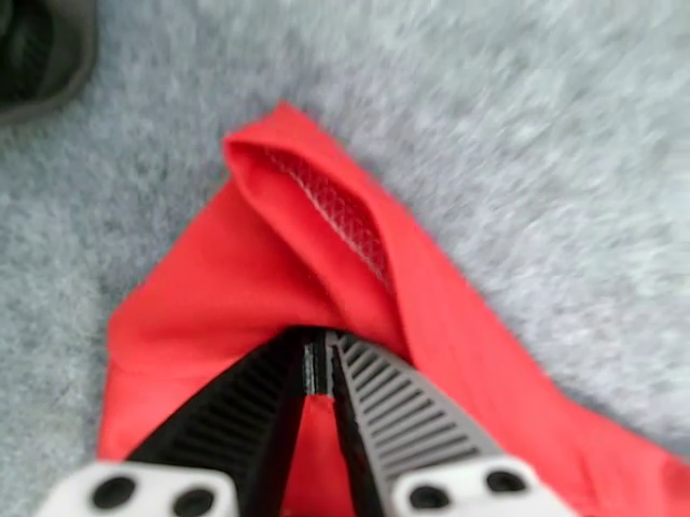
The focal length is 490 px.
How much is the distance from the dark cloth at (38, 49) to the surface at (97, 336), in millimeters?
About 69 mm.
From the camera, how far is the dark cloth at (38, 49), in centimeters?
About 10.5 cm.
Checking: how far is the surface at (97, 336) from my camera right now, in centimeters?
About 12.7 cm.
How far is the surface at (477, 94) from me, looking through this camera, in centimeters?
About 11.0 cm.
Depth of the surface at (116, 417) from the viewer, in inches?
About 5.0 in.
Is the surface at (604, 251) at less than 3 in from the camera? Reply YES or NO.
NO.
